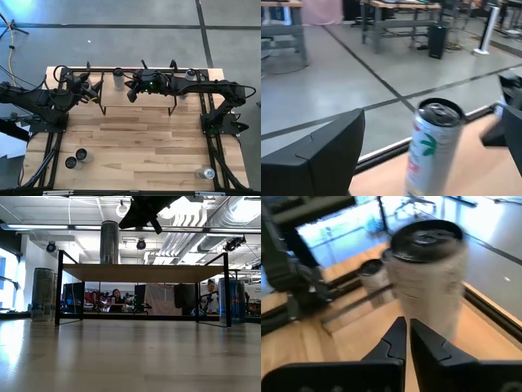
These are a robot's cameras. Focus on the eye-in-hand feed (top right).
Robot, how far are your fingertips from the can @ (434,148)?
About 5.1 in.
